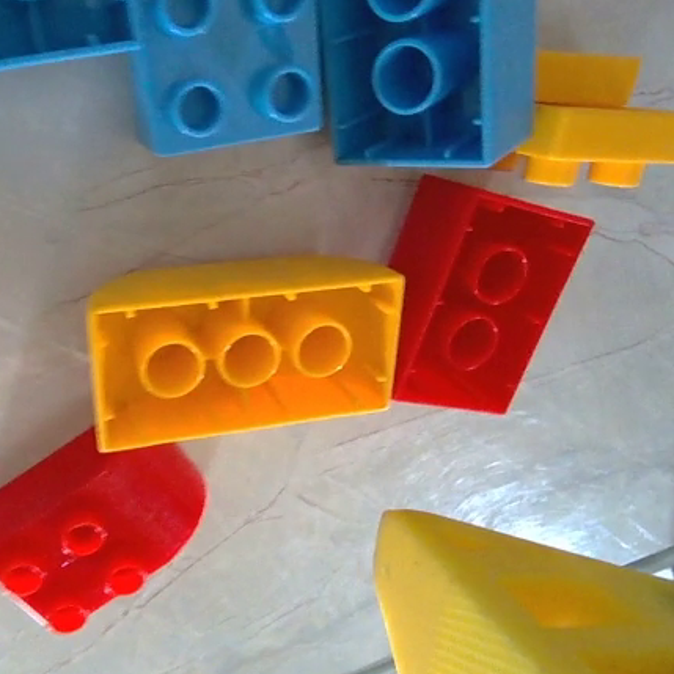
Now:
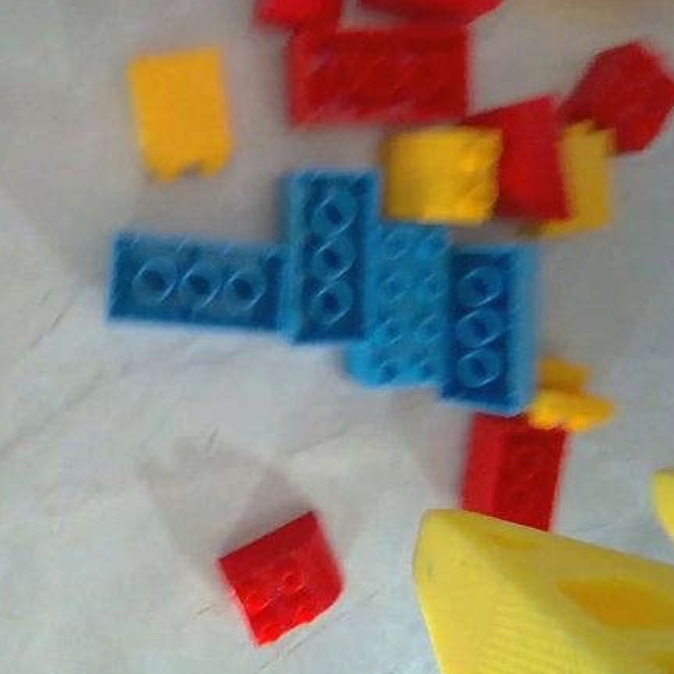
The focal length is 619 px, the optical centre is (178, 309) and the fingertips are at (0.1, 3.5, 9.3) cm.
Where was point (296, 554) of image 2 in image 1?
[99, 485]
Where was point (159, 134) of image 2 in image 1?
out of view
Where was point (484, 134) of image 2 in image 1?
out of view
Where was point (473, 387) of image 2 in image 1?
[405, 116]
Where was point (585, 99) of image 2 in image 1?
out of view
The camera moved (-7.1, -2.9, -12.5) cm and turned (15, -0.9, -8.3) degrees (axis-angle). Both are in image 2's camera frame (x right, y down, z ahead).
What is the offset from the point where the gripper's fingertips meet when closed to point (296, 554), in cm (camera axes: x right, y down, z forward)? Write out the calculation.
In image 1: (99, 485)
Lens distortion: small
Without the rotation = (99, 485) rotated by (-15, 0.9, 8.3) degrees = (60, 663)
Disparity in x = 60 − 296 = -236 px
Pixels from centre = 60 − 178 = -118 px
Depth = (focal length × move right − pixels from centre × move ahead) ÷ disparity = (619 × (-7.1) − (-118) × (-12.5)) ÷ (-236) = (-4394.9 − 1475) ÷ (-236) = -5869.9 ÷ (-236) = 24.9 cm
Right of the camera = (x − centre x) × depth ÷ focal length = (296 − 178) × 24.9 ÷ 619 = 4.7 cm
Down from the camera = (y − centre y) × depth ÷ focal length = (554 − 309) × 24.9 ÷ 619 = 9.9 cm
Offset = (right, down, depth) − fingertips = (4.7, 9.9, 24.9) − (0.1, 3.5, 9.3) = (4.6, 6.4, 15.6) cm
Between the fingers? no
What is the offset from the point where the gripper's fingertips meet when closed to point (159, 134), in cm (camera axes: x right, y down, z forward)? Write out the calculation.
In image 1: out of view, so can't triangulate
Depth by eye ≈ 21.4 cm
Right of the camera = (x − centre x) × depth ÷ focal length = (159 − 178) × 21.4 ÷ 619 = -0.7 cm
Down from the camera = (y − centre y) × depth ÷ focal length = (134 − 309) × 21.4 ÷ 619 = -6.1 cm
Offset = (right, down, depth) − fingertips = (-0.7, -6.1, 21.4) − (0.1, 3.5, 9.3) = (-0.8, -9.6, 12.1) cm
Between the fingers? no
